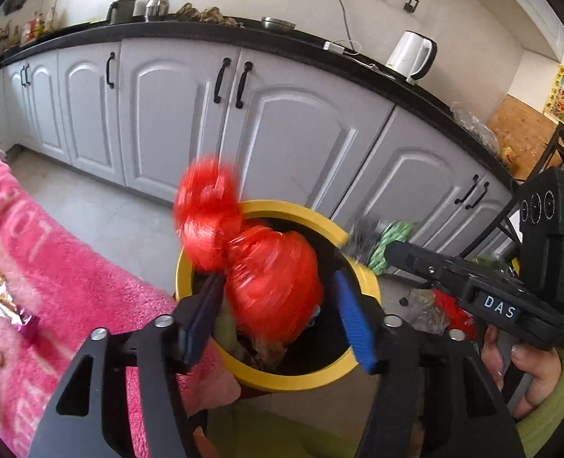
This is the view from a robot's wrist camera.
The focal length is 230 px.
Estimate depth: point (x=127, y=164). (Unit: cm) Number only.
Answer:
71.9
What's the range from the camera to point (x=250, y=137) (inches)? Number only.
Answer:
23.3
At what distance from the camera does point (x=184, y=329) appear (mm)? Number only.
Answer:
72
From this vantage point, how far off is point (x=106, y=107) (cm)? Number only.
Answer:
54.6
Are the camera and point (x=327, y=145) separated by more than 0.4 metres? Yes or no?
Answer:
yes
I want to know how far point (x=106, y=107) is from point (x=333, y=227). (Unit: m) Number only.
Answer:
0.819
